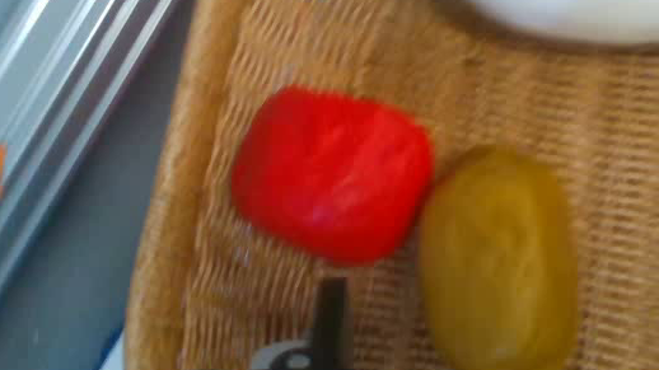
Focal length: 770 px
Q1. What distance is the yellow-brown potato at pixel x=499, y=265 from the camera at?
A1. I'd estimate 25.7 centimetres.

Q2. What distance is the red pepper at pixel x=333, y=173 from the camera at?
A2. I'd estimate 27.5 centimetres.

Q3. Set the gripper width for the red pepper at pixel x=333, y=173: how wide is it?
A3. Something like 7.1 centimetres.

Q4. what is distance between the red pepper at pixel x=333, y=173 and the yellow-brown potato at pixel x=499, y=265
A4. Estimated: 6.6 centimetres.

